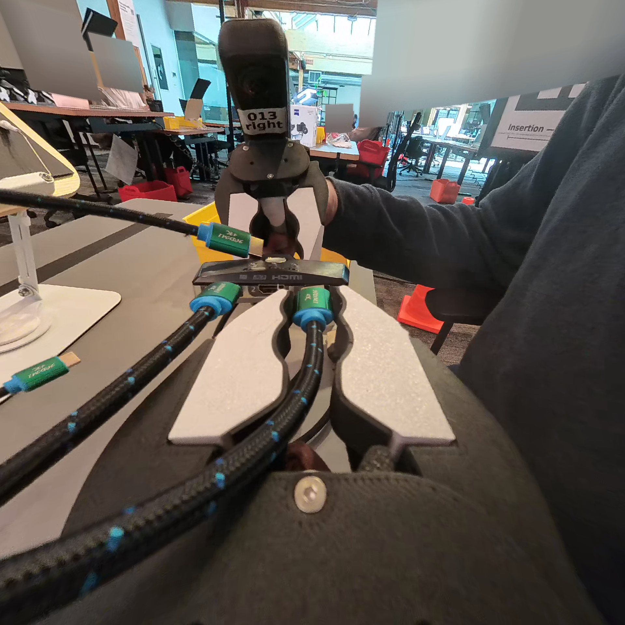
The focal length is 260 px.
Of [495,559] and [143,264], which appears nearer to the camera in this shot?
[495,559]

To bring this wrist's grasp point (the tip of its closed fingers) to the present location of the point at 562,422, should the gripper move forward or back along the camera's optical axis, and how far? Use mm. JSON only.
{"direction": "forward", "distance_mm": 32}

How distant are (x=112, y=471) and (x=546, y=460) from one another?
0.803ft

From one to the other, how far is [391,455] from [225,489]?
0.036 metres

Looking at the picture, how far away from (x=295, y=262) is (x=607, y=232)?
209 millimetres

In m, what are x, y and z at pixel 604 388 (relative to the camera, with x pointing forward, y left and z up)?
(0.158, -0.176, -0.046)

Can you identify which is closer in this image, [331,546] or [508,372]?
[331,546]

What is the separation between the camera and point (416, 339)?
93mm

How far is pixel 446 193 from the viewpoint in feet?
13.432

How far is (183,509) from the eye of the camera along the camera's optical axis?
46 mm

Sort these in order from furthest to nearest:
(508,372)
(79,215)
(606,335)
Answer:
(79,215), (508,372), (606,335)

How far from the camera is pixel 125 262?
520 millimetres

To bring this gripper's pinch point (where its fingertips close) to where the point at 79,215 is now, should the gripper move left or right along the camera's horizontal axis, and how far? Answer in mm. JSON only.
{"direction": "left", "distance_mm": 1929}

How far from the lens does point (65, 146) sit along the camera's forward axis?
2293mm

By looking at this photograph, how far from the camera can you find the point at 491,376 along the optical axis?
24.1 cm

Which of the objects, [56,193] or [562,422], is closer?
[562,422]

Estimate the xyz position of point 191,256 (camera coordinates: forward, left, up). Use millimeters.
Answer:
(564, 261, 121)

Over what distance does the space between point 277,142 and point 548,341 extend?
11.01 inches

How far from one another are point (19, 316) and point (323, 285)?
456 millimetres

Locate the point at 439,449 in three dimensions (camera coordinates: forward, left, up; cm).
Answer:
(6.0, -2.9, -3.2)

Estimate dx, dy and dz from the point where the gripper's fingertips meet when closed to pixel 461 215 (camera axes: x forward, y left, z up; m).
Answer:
(0.204, -0.196, 0.117)

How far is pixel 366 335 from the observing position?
0.308 feet

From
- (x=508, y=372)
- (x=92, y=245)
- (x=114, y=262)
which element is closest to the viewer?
(x=508, y=372)

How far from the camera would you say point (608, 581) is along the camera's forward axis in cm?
14.7

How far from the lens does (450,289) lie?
15.26 inches

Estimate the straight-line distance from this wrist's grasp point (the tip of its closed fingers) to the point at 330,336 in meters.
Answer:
0.248
